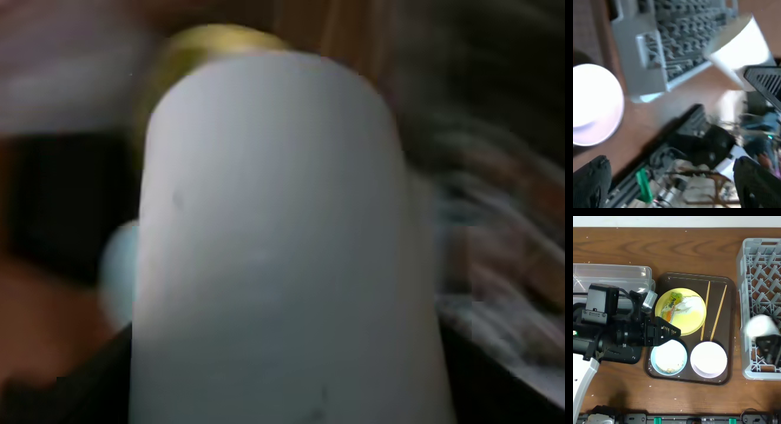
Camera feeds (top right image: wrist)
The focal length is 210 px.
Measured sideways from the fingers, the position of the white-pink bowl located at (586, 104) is 14.2 centimeters to the left.
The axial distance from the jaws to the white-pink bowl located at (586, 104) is 22.6 centimeters.
